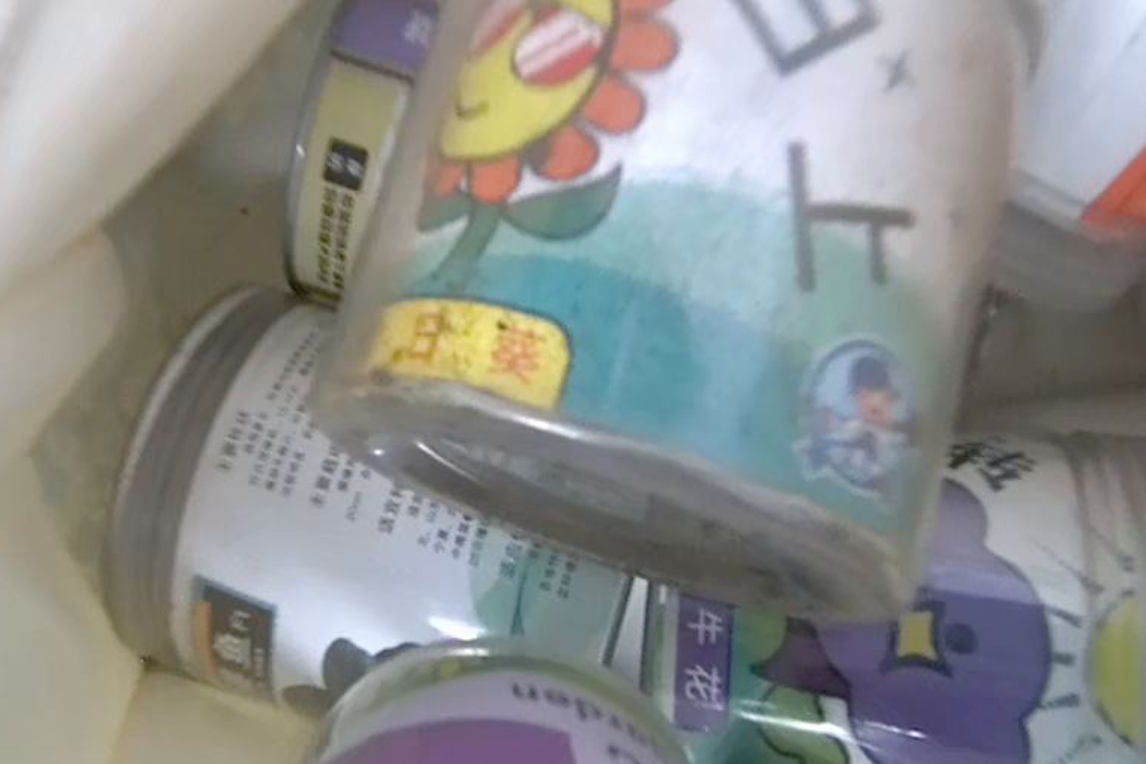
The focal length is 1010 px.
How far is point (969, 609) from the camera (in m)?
0.154
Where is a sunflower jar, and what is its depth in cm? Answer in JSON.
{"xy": [679, 197], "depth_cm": 11.0}
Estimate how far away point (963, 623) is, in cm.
15.4
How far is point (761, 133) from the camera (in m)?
0.112
